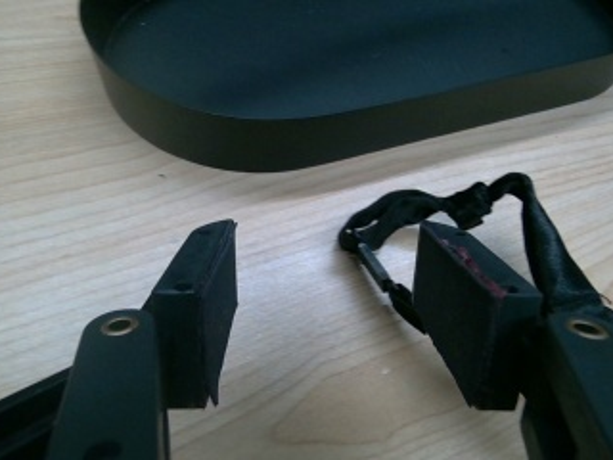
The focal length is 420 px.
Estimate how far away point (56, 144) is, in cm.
17.2
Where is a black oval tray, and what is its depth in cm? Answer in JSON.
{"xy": [261, 85], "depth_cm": 19.6}
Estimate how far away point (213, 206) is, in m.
0.162
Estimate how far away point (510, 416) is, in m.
0.129
